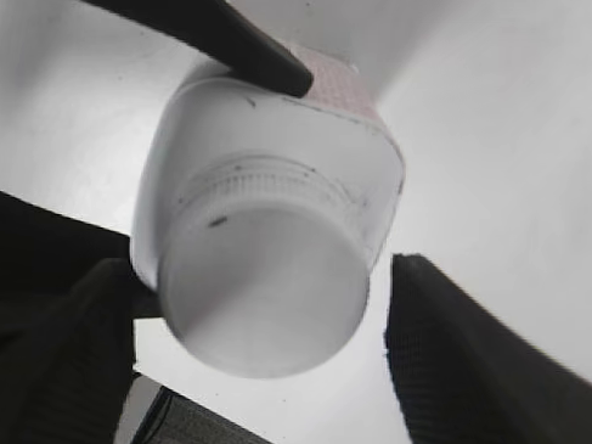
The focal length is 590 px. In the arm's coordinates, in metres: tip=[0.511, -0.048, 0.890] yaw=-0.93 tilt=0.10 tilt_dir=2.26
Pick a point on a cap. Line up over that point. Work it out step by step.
Cap: at (263, 286)
Where the gripper would land: (262, 302)
Gap right in the picture ≈ 0.001 m
Gap up in the picture ≈ 0.012 m
Picture right, in the arm's axes = (cos(yaw), sin(yaw)) = (cos(-0.93), sin(-0.93)) = (0.598, -0.802)
Picture up, in the arm's axes = (-sin(yaw), cos(yaw)) = (0.802, 0.598)
Move = gap right × picture right + gap up × picture up = 0.001 × (0.598, -0.802) + 0.012 × (0.802, 0.598) = (0.010, 0.006) m
New position = tip + move = (0.511, -0.048) + (0.010, 0.006) = (0.521, -0.042) m
Length of the move = √(0.010² + 0.006²) = 0.012 m
Lined up before moving (within 0.02 m)? 0.012 < 0.02, so yes
